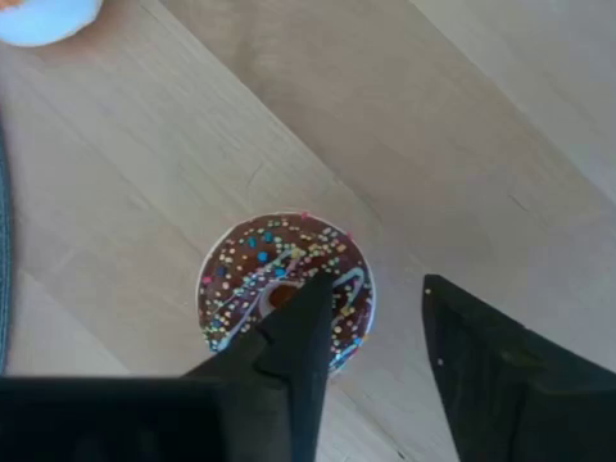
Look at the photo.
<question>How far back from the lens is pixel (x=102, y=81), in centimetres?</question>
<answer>Approx. 13.5 centimetres</answer>
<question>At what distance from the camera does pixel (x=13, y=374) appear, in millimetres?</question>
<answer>Approx. 157 millimetres</answer>
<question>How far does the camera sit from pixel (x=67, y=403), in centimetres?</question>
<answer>Approx. 3.6 centimetres</answer>
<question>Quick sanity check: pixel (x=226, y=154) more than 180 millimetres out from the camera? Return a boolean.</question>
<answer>False</answer>
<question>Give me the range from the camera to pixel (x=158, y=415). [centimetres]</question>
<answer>Approx. 3.6 centimetres</answer>
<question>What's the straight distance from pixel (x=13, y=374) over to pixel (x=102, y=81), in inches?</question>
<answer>Approx. 4.3 inches</answer>
